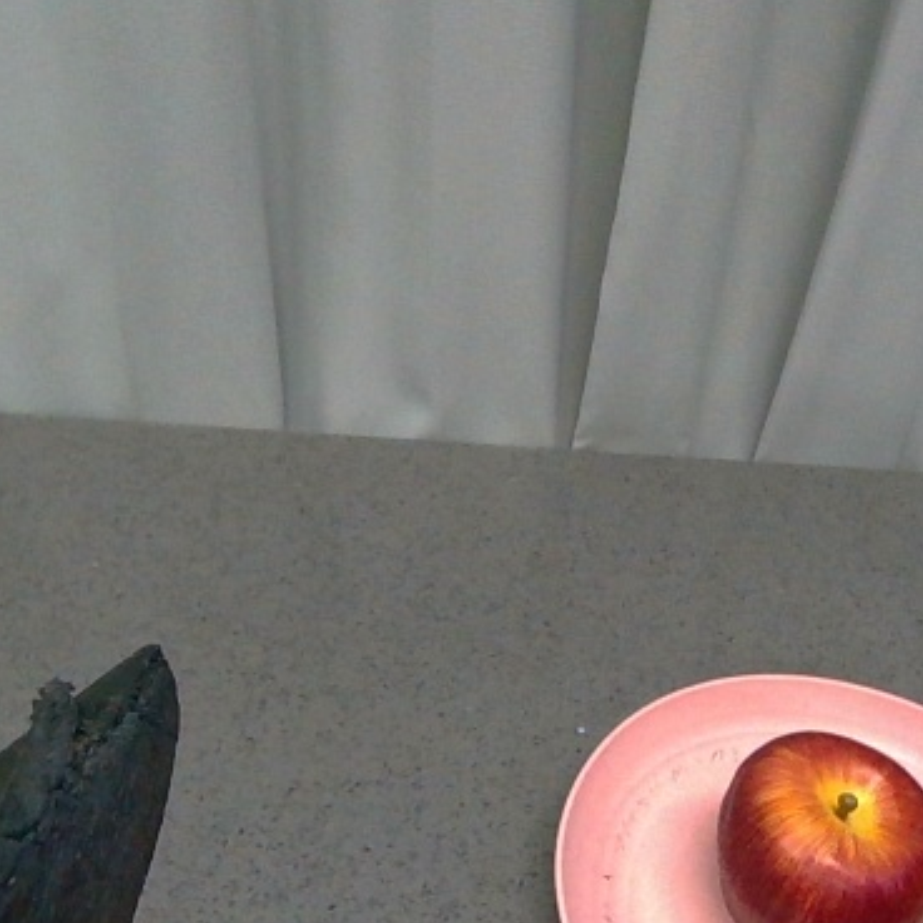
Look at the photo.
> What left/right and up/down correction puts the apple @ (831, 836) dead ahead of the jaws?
0.106 m to the right; 0.202 m down
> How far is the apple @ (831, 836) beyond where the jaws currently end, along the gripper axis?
0.158 m
